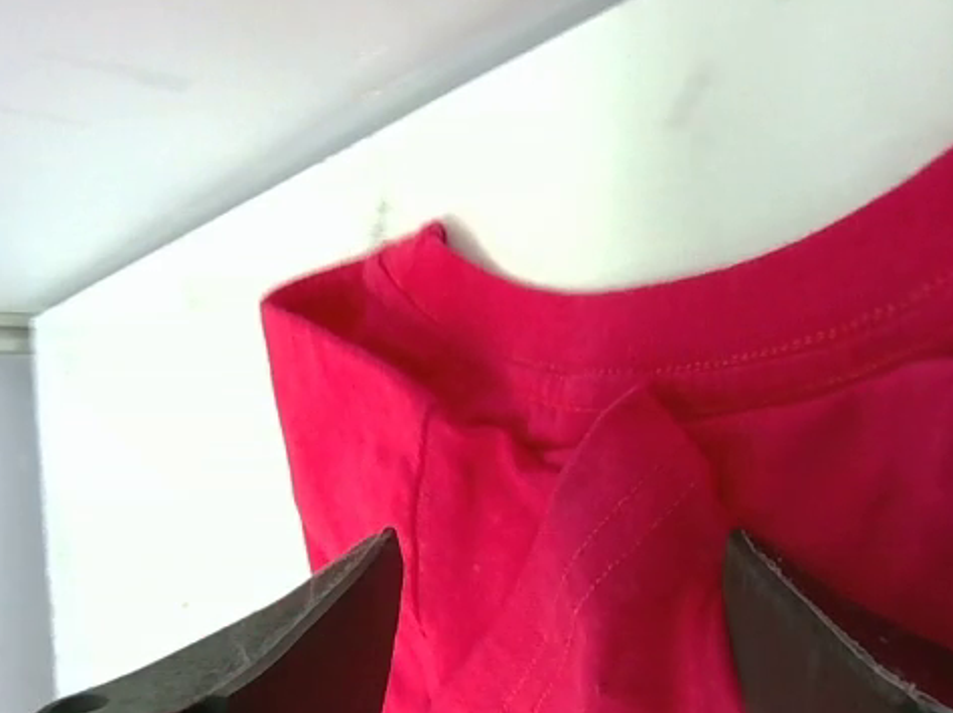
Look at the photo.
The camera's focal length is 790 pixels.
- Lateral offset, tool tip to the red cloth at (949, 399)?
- right 0.057 m
